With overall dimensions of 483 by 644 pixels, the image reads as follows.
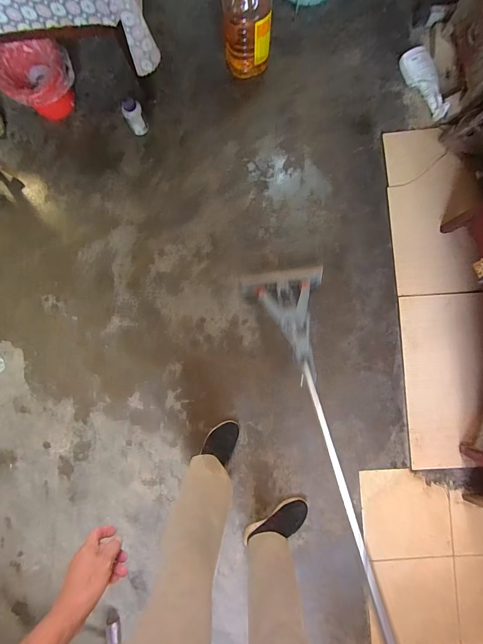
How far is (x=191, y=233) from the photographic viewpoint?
108.9 centimetres

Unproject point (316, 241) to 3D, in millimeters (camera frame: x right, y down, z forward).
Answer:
(267, -288, 1039)

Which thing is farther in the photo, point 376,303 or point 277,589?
point 376,303

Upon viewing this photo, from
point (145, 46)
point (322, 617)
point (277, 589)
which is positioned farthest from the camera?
point (322, 617)

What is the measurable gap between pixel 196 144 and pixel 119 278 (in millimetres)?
577

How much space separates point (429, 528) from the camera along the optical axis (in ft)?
3.370

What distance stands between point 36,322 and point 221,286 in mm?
687

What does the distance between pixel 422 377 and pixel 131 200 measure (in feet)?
4.105

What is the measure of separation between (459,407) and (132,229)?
1.335 meters

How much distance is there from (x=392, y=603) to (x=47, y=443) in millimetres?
1334

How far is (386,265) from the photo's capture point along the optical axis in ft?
3.425

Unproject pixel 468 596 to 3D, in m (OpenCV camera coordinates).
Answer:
(0.789, 0.956, 1.015)

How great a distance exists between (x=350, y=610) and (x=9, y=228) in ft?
6.093

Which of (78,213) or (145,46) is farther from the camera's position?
(78,213)

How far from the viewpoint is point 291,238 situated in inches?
41.37

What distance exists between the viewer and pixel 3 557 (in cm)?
103.3

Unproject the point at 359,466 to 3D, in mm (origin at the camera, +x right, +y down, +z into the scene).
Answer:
(413, 505, 1021)

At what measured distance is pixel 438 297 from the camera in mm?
1032

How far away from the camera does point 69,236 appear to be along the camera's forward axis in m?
1.109

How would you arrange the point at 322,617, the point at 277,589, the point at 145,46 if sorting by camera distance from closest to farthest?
the point at 277,589 < the point at 145,46 < the point at 322,617

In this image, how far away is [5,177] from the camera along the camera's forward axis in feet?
3.635

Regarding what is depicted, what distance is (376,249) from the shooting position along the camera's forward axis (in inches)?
41.48
